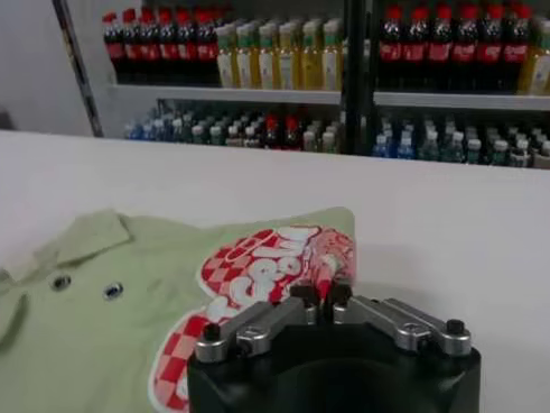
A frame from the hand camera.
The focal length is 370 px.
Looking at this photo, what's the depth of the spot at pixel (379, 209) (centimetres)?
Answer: roughly 40.8 cm
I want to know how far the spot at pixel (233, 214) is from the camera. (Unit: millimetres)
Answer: roughly 422 mm
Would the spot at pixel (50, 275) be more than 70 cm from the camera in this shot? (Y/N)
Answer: N
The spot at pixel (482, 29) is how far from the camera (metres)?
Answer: roughly 1.020 m
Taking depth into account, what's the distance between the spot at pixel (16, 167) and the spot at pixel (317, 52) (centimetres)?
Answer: roughly 91.0 cm
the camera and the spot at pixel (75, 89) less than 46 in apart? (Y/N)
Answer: N
